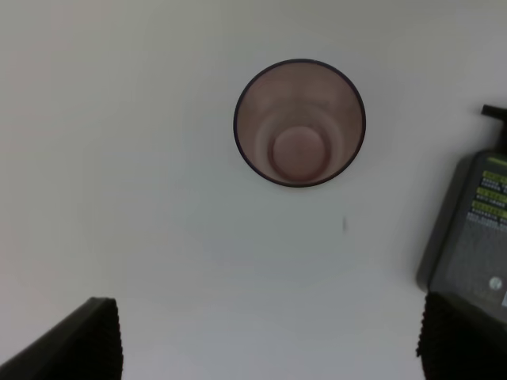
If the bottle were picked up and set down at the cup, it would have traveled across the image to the left.
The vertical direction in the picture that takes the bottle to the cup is up.
